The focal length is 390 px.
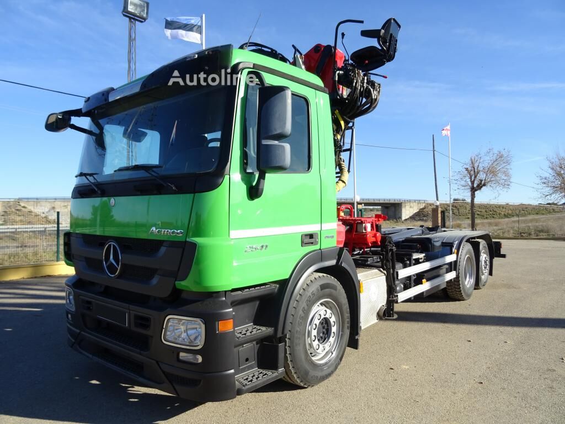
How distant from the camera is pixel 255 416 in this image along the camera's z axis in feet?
9.98

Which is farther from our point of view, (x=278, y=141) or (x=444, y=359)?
(x=444, y=359)

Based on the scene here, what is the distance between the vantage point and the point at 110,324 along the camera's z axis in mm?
3199

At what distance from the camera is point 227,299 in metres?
2.66

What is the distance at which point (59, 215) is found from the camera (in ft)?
33.5

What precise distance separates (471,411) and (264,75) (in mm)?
3158

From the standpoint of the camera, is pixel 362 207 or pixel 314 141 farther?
pixel 362 207

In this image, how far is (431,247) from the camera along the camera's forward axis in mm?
6633

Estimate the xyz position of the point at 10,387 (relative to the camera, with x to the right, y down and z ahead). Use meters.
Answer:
(-2.52, 1.62, 3.56)

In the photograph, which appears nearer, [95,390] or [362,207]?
[95,390]

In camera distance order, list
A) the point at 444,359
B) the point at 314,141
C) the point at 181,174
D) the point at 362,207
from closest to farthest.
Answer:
the point at 181,174, the point at 314,141, the point at 444,359, the point at 362,207

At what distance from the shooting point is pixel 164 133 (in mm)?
3113

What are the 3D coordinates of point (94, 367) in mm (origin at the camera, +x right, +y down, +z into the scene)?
(-1974, 1632, 4051)

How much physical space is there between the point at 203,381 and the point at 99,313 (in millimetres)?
1196

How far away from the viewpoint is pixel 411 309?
6566 mm

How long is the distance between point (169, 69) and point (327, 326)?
104 inches

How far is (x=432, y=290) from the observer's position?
594 centimetres

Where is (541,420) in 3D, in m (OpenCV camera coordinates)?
(1.98, 1.59, 2.94)

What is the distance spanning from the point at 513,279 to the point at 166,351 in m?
8.93

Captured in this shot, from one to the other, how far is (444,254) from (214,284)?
17.0 ft

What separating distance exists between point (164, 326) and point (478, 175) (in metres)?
26.3

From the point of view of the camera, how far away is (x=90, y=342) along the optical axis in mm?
3336

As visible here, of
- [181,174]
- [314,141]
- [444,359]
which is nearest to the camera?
[181,174]
